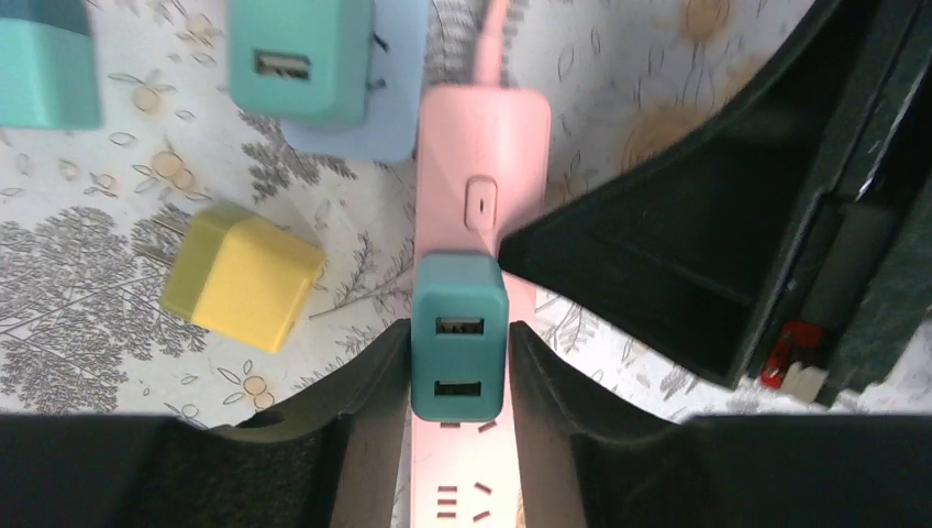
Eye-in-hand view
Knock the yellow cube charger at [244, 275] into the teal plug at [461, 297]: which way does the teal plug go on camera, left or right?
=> right
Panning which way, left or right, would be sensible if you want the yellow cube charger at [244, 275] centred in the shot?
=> left
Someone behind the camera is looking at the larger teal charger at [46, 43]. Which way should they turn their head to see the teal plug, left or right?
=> right
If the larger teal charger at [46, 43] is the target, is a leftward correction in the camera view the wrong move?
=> no
